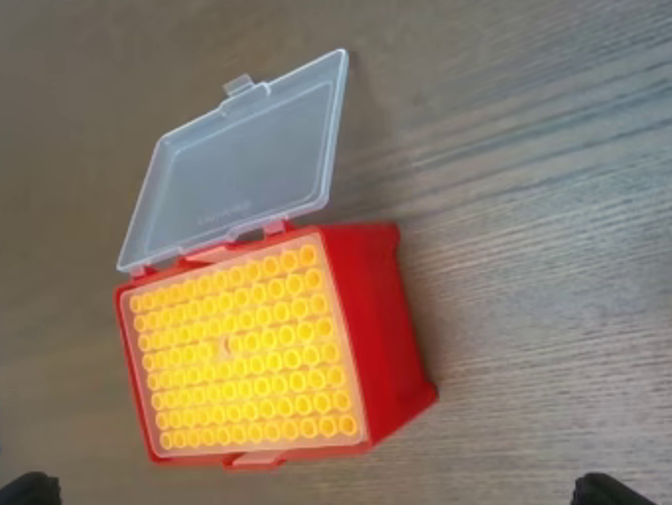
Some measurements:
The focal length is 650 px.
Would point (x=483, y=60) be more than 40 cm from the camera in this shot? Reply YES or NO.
NO

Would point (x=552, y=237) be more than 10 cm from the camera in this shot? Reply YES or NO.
YES

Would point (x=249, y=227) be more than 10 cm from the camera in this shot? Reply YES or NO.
YES

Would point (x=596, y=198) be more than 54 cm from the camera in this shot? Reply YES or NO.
NO

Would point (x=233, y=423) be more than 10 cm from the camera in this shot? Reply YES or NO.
YES

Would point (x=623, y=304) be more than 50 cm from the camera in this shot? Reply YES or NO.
NO

